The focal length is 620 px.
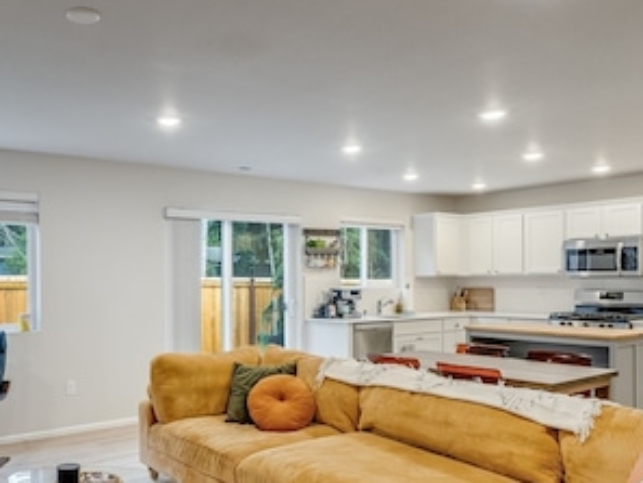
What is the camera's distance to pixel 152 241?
5586mm

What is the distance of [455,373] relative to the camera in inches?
151

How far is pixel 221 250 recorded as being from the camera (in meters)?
6.35

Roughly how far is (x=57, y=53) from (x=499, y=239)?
20.7 ft

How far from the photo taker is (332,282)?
23.9ft

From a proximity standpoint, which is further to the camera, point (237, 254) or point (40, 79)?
point (237, 254)

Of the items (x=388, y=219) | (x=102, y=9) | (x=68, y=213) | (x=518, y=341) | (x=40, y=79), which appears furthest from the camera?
(x=388, y=219)

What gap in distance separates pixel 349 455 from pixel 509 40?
2.04m

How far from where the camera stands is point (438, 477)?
106 inches

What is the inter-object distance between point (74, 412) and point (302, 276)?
2.95 m

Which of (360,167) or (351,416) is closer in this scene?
(351,416)

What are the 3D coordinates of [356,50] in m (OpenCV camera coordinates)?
(0.13, -0.90, 3.14)

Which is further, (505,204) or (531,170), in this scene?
(505,204)

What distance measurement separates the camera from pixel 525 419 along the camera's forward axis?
2.87m

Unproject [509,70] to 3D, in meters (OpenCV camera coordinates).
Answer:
(0.93, -0.87, 3.58)

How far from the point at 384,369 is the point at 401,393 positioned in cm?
27

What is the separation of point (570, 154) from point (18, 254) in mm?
4837

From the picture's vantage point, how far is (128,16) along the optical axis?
251cm

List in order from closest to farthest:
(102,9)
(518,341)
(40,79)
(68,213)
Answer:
(102,9) < (40,79) < (68,213) < (518,341)

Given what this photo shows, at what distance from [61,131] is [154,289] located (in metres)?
1.86

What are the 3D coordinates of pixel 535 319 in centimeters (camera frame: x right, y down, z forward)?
(238, 94, 777)

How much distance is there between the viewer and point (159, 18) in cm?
255

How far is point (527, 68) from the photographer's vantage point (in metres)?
3.57
